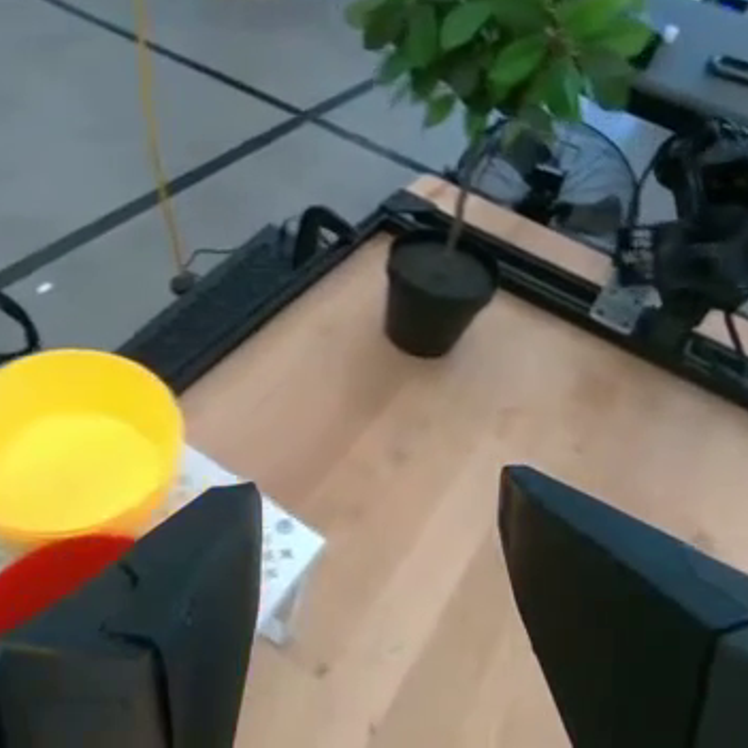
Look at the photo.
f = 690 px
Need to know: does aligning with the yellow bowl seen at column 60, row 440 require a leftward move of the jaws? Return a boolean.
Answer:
true
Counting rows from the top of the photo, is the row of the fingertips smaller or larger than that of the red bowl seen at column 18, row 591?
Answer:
smaller
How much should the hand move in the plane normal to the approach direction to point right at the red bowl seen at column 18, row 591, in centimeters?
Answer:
14.3 cm left, 14.5 cm down
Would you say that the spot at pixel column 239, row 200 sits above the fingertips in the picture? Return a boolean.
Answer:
true
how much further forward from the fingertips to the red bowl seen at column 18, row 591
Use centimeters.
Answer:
approximately 16.2 cm
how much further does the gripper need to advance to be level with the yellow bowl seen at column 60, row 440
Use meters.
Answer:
approximately 0.265 m
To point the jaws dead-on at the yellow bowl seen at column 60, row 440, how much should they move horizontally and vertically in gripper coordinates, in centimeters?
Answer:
15.6 cm left, 11.8 cm down
